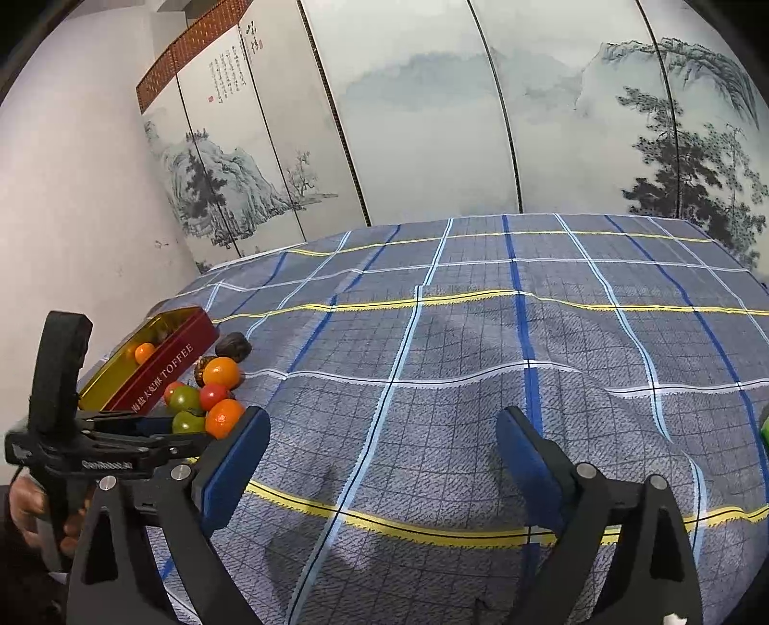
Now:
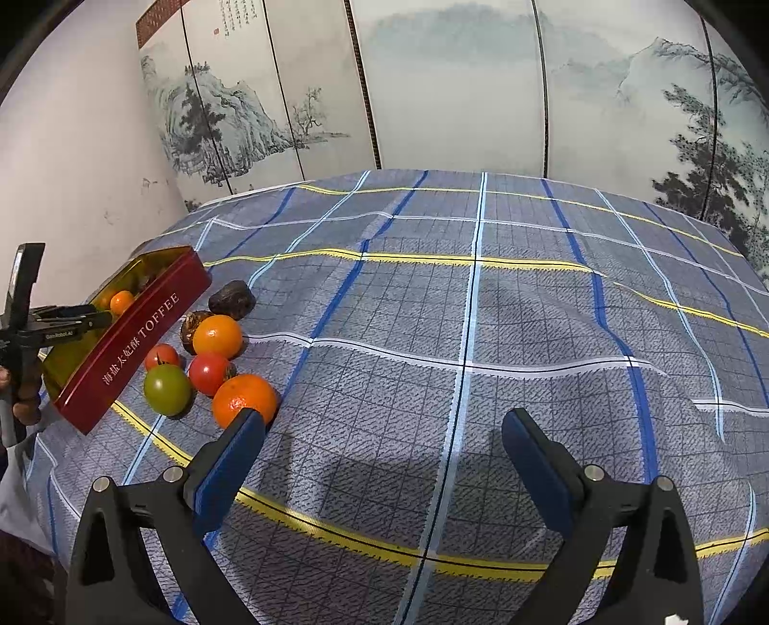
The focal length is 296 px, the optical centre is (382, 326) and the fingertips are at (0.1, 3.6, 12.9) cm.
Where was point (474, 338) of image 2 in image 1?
[404, 362]
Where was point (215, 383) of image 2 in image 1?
[217, 404]
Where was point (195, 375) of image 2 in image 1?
[203, 399]
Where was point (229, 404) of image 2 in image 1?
[216, 419]
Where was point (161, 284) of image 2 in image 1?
[177, 337]
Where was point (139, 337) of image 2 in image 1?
[161, 377]
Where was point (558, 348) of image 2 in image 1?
[468, 362]
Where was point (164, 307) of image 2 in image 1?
[181, 354]
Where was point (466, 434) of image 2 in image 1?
[384, 429]
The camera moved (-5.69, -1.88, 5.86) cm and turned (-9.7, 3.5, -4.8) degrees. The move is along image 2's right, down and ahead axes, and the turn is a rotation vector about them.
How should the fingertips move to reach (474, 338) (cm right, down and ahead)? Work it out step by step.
Match in image 1: (404, 362)
Lens distortion: small
Without the rotation = (404, 362) rotated by (9.7, -3.5, 4.8) degrees = (385, 313)
Shift in x = 385 - 474 = -89 px
Pixels from centre = 385 - 382 = 3 px
Depth = (focal length * move right - pixels from centre * move ahead) / shift = (296 * (-5.69) - 3 * 5.86) / (-89) = (-1684.24 - 17.58) / (-89) = -1701.82 / (-89) = 19.1 cm
Right of the camera: about 6.1 cm
Down from the camera: about 0.8 cm
From the fingertips = (right, down, depth) - fingertips = (6.1, 0.8, 19.1) - (0.1, 3.6, 12.9) = (6.0, -2.8, 6.2) cm
Is that point where the fingertips would close? no
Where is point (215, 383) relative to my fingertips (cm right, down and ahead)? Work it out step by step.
Match in image 1: (217, 404)
Lens distortion: too large to triangulate
Depth: about 16.6 cm
Right of the camera: about -10.8 cm
Down from the camera: about 3.7 cm
From the fingertips = (right, down, depth) - fingertips = (-10.8, 3.7, 16.6) - (0.1, 3.6, 12.9) = (-10.9, 0.1, 3.7) cm
Is that point where the fingertips would close? no
